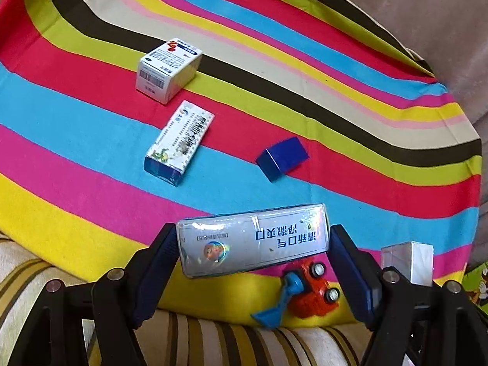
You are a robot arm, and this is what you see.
Hey, in this wrist-cam shot, is the striped cloth at (63, 143) down or up from the long shiny carton at (252, 244)?
=> up
Which is it for the blue block at (282, 157) to reach the long shiny carton at (252, 244): farther from the camera, or closer to it?
=> closer
The blue block at (282, 157) won't move. To reach it, does the long shiny carton at (252, 244) go up or down in the image?
=> up
does moving the striped cloth at (63, 143) to the long shiny carton at (252, 244) mean bringing it closer to the camera or farther from the camera?
=> closer
